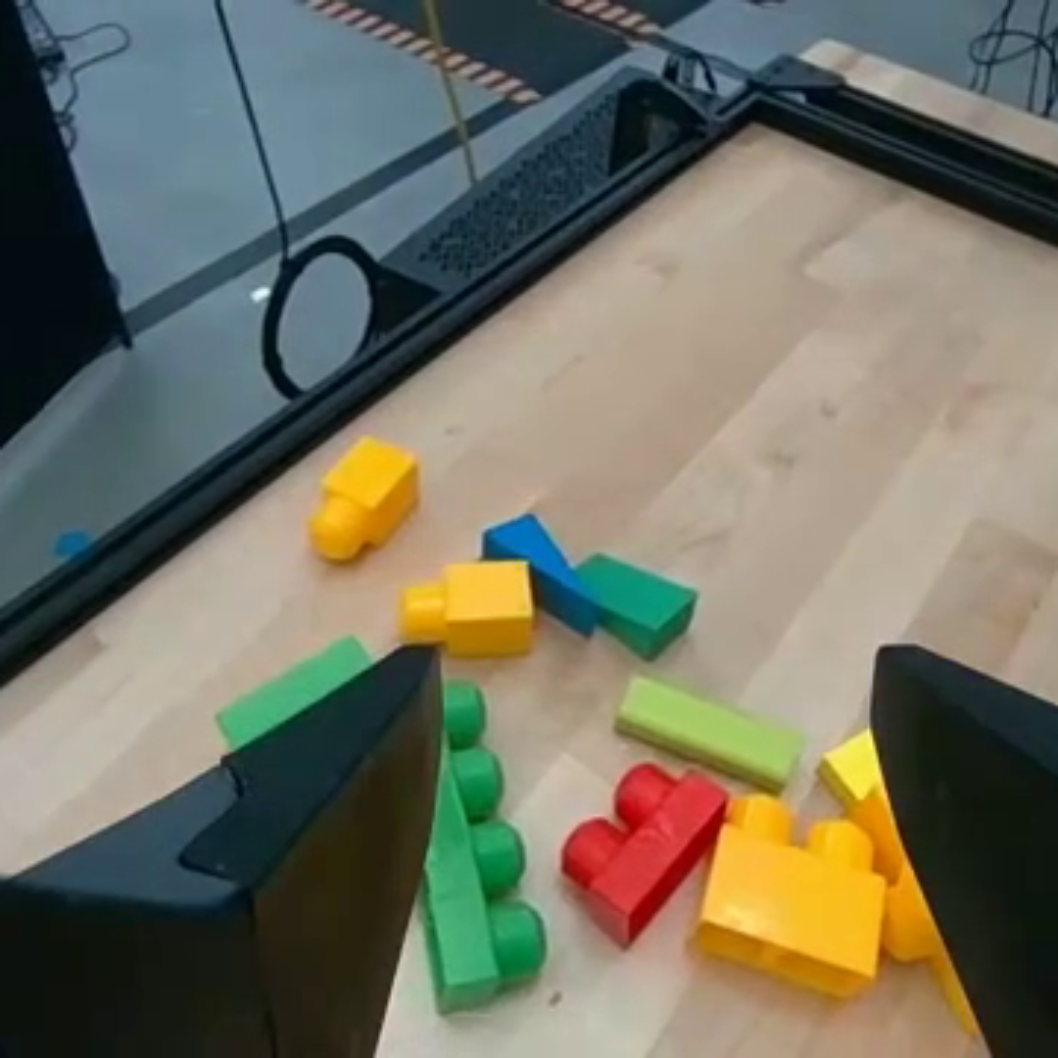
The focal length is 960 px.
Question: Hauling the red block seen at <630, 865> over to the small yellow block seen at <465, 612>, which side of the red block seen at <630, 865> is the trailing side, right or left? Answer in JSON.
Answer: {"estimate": "right"}

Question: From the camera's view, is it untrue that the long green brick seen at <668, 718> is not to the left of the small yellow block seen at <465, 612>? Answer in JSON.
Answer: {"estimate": "no"}

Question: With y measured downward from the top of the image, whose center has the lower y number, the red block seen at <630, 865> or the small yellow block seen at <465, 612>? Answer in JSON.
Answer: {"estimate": "the small yellow block"}

